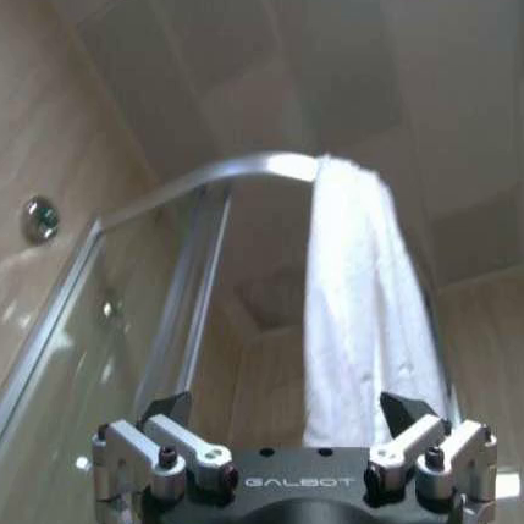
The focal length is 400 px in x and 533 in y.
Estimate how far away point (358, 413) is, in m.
0.561
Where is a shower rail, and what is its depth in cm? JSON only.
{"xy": [288, 165], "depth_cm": 96.2}
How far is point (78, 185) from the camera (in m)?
1.152
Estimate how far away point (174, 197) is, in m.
1.043
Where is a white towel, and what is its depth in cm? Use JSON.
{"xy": [369, 340], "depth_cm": 63.5}
